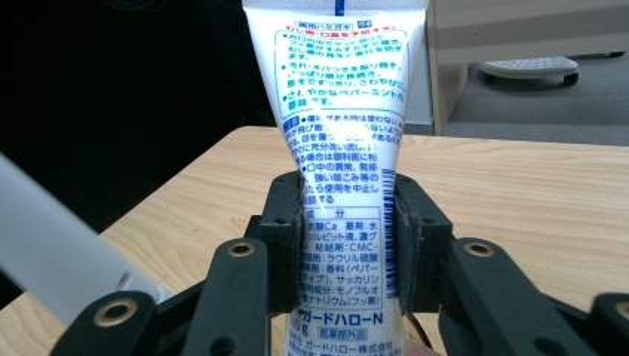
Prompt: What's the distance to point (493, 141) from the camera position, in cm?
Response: 32.3 cm or so.

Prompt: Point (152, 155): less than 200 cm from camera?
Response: Yes

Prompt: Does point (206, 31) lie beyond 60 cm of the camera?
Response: Yes

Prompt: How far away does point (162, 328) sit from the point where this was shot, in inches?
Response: 2.5 in or so.

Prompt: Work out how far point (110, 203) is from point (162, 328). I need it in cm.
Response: Around 120.9 cm.

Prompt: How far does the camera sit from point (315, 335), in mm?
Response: Around 82 mm.

